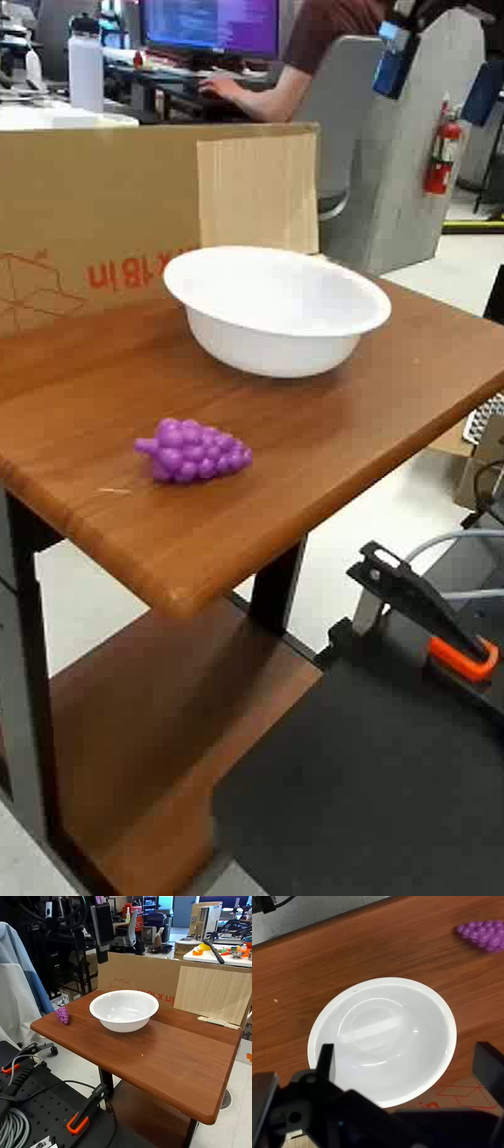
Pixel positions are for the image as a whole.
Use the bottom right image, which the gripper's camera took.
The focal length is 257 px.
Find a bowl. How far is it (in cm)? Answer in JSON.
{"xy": [430, 1043], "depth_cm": 40.6}
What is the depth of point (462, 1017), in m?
0.447
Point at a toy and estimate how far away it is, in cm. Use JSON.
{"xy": [488, 935], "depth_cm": 35.7}
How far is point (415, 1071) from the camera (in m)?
0.426
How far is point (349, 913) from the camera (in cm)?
37.2
